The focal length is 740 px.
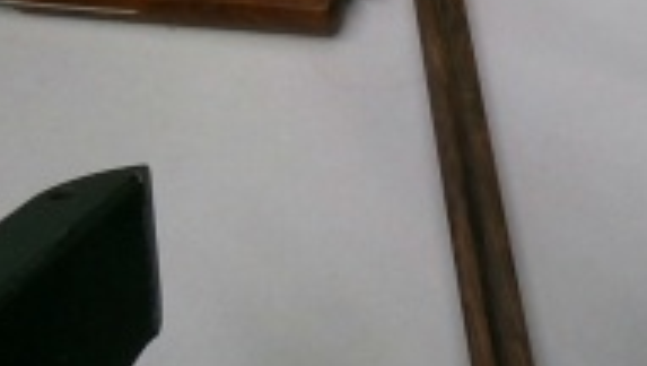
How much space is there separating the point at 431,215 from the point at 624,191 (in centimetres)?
4.3

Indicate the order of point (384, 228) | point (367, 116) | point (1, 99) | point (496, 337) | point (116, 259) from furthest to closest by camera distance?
1. point (1, 99)
2. point (367, 116)
3. point (384, 228)
4. point (496, 337)
5. point (116, 259)

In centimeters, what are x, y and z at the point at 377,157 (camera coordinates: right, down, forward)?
(1.3, -0.6, 17.3)

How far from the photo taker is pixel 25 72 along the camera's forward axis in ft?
0.700

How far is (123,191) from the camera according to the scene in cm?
8.4

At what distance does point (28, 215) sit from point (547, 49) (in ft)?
0.463

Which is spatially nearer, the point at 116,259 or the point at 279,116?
the point at 116,259

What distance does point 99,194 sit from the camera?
83mm

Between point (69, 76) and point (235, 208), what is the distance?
70mm

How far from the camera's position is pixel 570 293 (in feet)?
0.474

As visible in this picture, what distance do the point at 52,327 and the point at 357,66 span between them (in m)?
0.131

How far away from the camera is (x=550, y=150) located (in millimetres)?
165

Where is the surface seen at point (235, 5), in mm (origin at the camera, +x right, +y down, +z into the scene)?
(-23, -48, 202)

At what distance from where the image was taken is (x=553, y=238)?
0.499ft

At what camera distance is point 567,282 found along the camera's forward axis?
0.478ft

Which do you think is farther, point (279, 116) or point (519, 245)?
point (279, 116)

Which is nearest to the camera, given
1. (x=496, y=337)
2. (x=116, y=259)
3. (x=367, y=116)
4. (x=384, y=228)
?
(x=116, y=259)

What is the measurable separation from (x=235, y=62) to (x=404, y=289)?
83mm

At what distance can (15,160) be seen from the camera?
193 mm

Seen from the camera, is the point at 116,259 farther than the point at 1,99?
No

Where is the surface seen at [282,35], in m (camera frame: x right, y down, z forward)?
(-0.011, -0.041, 0.204)

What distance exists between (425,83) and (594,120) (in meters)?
0.043

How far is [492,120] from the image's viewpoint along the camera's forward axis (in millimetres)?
174
